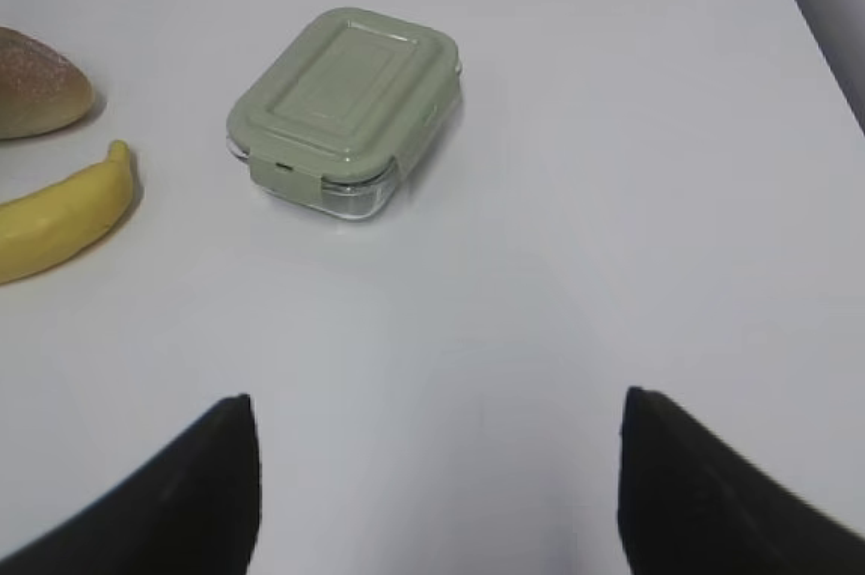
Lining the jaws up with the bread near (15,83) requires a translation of twenty-five centimetres left and zero centimetres up.
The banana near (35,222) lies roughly thirty-six centimetres from the fingertips.
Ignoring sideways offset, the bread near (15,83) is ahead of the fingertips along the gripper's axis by thirty-seven centimetres.
